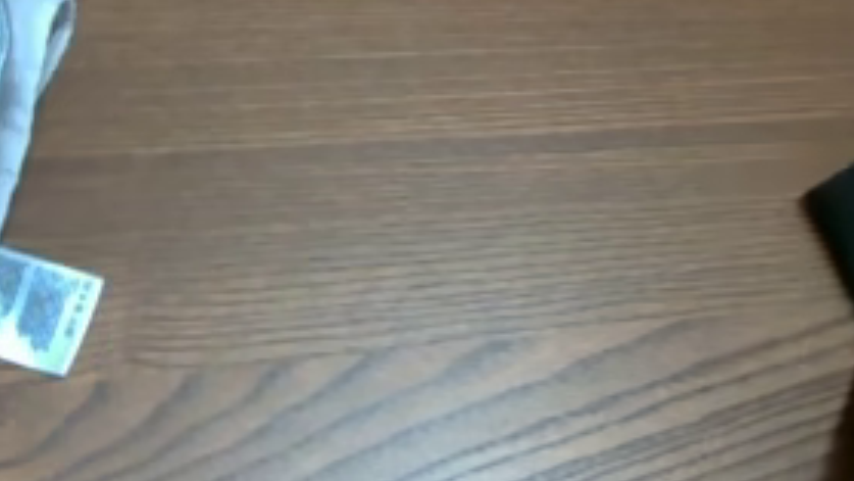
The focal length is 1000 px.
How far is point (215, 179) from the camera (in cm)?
38.8
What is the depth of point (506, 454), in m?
0.37
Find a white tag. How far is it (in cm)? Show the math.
Location: (38, 301)
Edge pixels: (15, 363), (49, 261)
Size in pixels = √((49 − 15)² + (363 − 261)²) = 108 px
Real size ≈ 3.7 cm
Depth = focal length × real size / size in pixels = 1000 × 3.7 / 108 = 34.3 cm
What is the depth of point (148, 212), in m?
0.38
